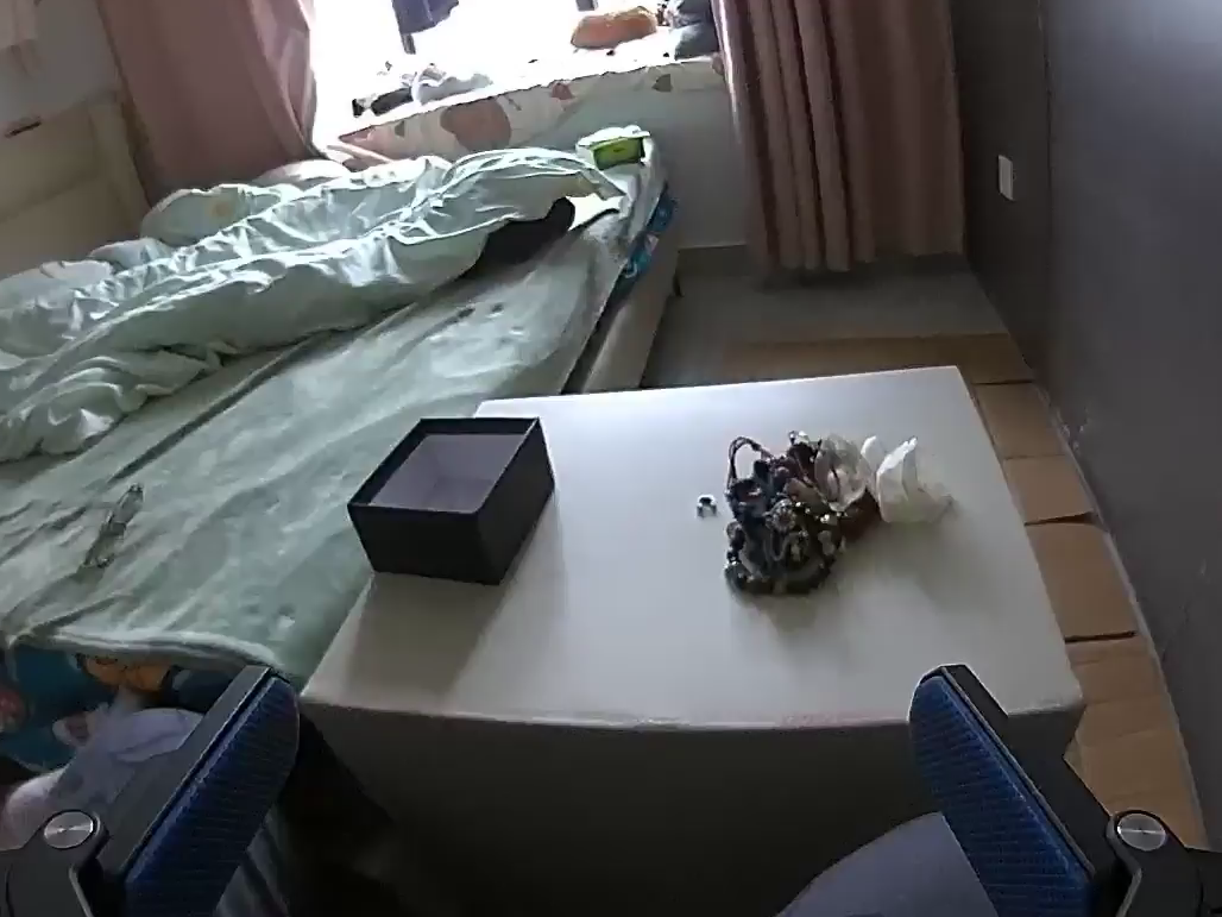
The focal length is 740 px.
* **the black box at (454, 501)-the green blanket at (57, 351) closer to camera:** black box
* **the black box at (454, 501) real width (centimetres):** 13.8
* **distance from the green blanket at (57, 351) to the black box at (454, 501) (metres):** 1.108
